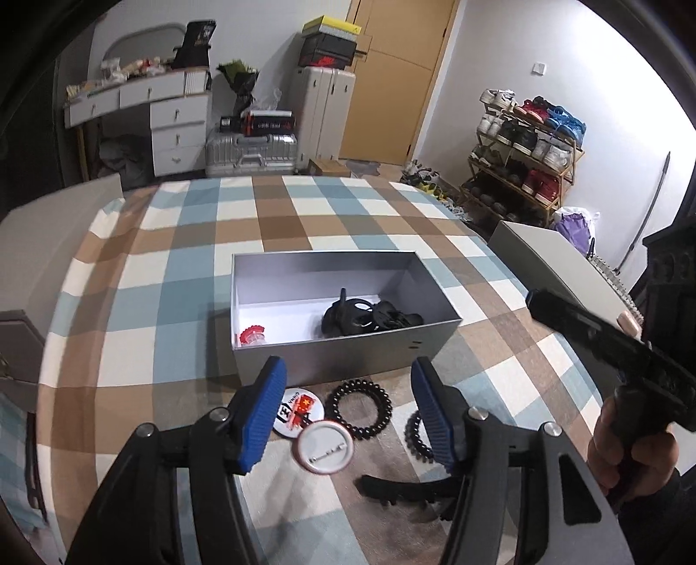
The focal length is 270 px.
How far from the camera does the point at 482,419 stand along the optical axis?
0.068 meters

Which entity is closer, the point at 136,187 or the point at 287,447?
the point at 287,447

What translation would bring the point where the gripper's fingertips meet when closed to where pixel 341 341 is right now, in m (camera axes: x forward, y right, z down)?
(0.044, -0.005, -0.005)

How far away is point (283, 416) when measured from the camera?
181mm

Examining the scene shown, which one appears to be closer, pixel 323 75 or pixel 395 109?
pixel 323 75

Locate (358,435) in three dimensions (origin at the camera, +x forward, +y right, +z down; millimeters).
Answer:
(183, 7, 104)

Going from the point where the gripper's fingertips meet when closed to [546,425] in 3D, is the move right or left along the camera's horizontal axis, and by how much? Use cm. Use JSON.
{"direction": "right", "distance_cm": 6.2}

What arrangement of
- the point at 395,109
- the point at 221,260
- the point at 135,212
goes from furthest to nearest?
the point at 395,109
the point at 135,212
the point at 221,260

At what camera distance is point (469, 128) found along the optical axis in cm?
163.7

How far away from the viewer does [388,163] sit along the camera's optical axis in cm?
222.4

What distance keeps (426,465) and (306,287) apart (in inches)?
7.71

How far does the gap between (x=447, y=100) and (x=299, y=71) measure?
1.302 metres

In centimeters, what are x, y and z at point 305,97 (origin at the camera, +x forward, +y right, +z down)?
(116.4, -24.0, -110.6)

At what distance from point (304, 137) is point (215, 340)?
1.475 metres

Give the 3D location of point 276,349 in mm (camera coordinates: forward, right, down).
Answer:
(160, -45, 33)

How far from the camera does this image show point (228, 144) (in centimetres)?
104.1

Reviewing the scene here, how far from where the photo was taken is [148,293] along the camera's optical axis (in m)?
0.232

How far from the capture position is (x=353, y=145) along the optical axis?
1983mm

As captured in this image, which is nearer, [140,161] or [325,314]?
[325,314]

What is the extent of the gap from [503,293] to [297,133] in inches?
56.97

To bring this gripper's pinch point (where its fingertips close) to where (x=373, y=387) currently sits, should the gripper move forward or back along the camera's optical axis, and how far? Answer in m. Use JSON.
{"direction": "forward", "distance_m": 0.083}

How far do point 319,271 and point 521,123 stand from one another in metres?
1.579

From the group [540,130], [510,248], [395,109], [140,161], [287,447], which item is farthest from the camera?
[395,109]

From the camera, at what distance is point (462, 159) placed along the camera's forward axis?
178.6cm

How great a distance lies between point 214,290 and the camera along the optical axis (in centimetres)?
25.9

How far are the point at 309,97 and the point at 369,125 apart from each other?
0.889m

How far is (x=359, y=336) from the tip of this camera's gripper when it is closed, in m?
0.048
